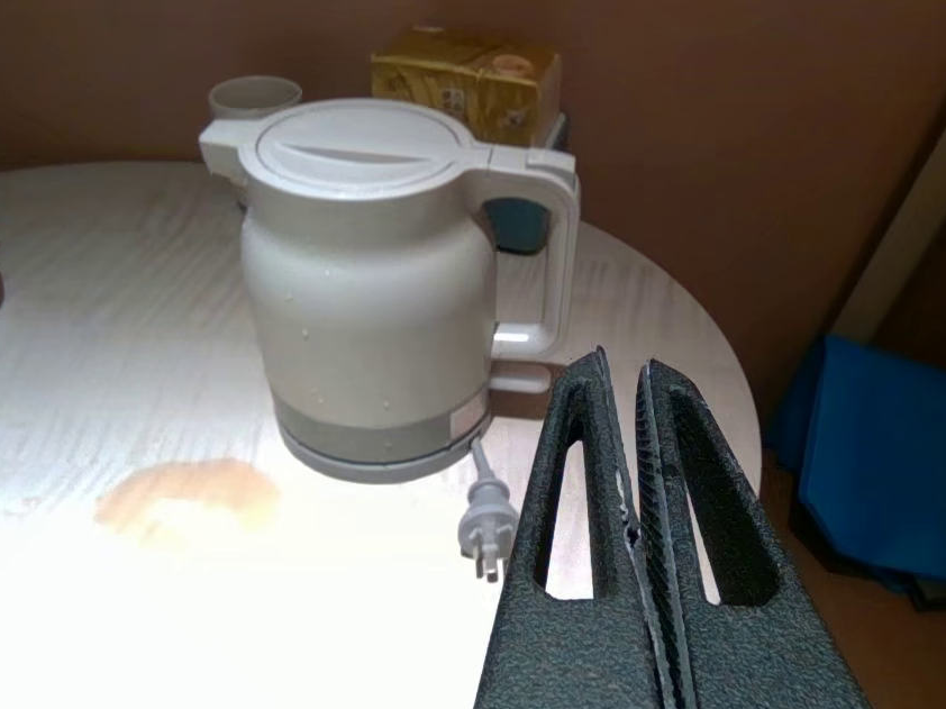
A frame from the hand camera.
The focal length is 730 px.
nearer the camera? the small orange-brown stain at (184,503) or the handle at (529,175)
handle

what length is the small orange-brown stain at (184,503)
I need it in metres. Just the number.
0.101

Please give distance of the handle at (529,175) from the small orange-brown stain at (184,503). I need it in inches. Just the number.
10.9

